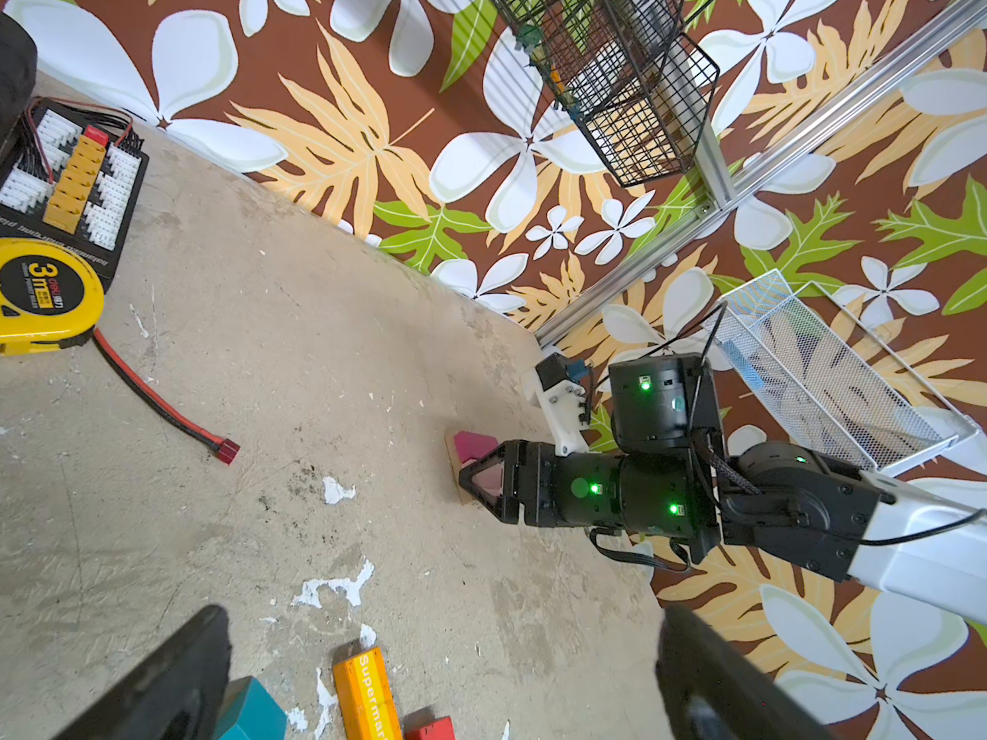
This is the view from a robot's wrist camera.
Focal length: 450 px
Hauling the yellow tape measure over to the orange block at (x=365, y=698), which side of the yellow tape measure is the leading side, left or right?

right

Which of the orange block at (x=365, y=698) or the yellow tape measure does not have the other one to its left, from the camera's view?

the yellow tape measure

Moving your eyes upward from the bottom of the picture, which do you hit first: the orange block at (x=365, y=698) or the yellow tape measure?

the orange block

